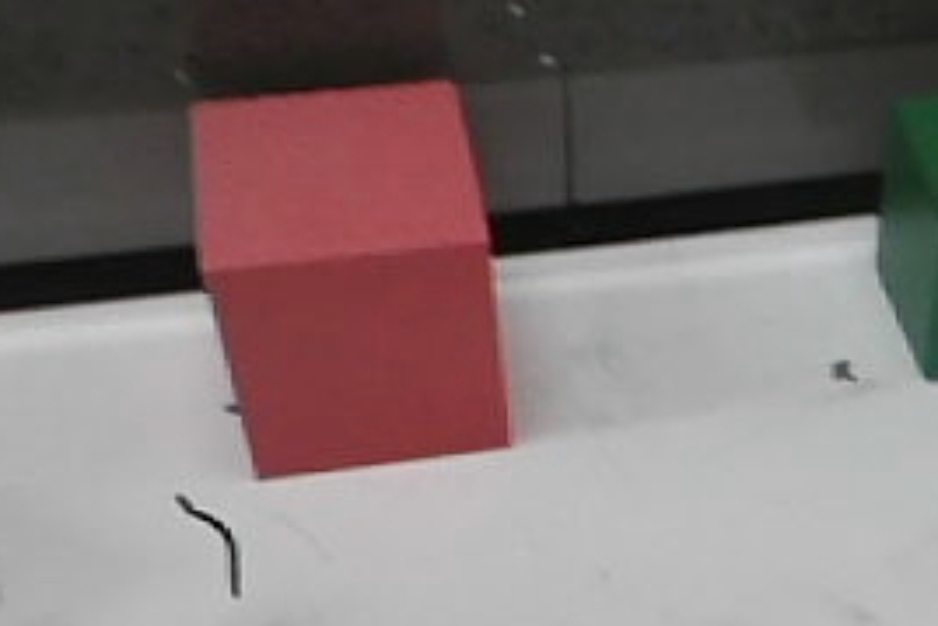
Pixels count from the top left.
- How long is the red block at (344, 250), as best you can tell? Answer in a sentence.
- From one end to the other, the red block at (344, 250) is roughly 3 inches.
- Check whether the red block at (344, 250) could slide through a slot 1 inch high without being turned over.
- No.
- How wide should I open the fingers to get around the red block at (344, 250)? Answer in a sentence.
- The red block at (344, 250) measures 2 inches across.
